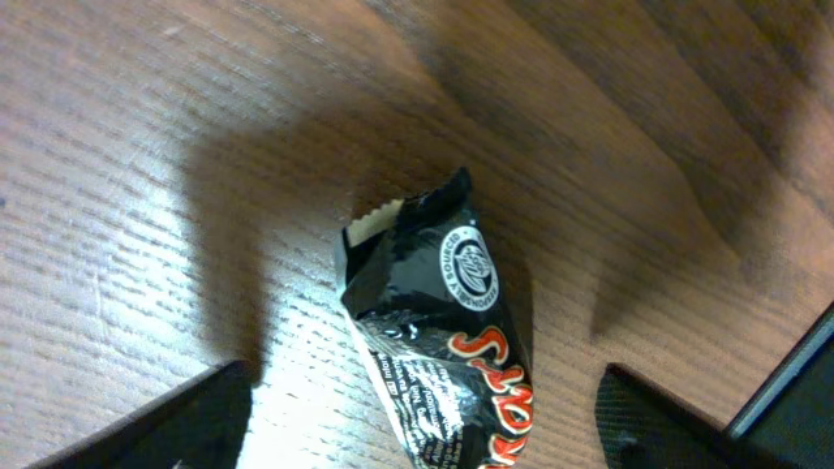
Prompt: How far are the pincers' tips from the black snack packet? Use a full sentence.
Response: The gap between the jaw tips and the black snack packet is about 30 millimeters.

